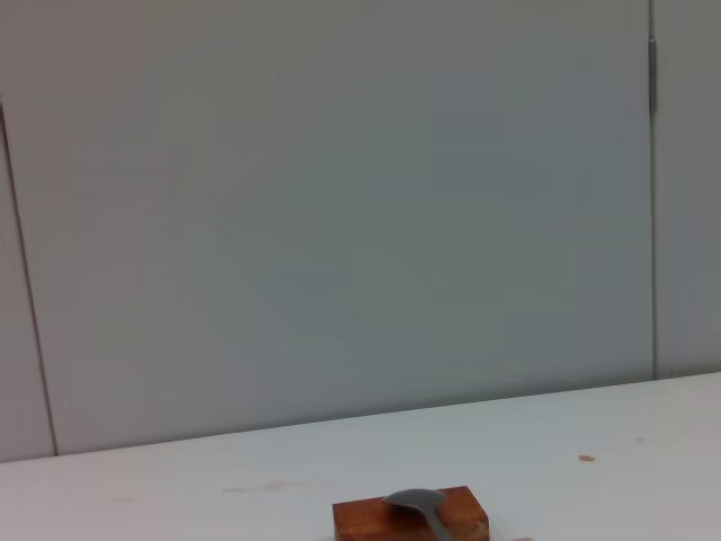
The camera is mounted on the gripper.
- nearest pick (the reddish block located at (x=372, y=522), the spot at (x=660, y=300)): The reddish block located at (x=372, y=522).
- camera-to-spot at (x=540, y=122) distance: 448 mm.
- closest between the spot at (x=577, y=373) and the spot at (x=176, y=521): The spot at (x=176, y=521).
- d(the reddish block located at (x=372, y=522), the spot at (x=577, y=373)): 247 mm.
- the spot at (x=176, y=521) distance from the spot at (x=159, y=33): 273 mm.
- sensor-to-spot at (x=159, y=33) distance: 405 mm.
